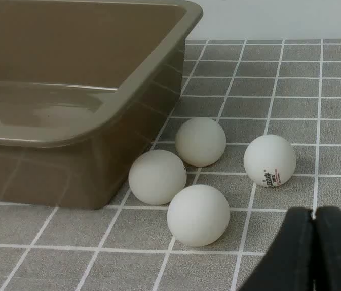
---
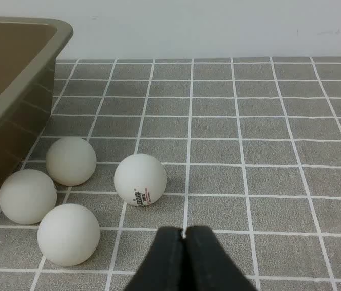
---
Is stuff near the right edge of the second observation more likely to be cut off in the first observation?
Yes.
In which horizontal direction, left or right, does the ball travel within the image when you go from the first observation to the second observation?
Left.
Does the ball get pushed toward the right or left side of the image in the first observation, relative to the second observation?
Right.
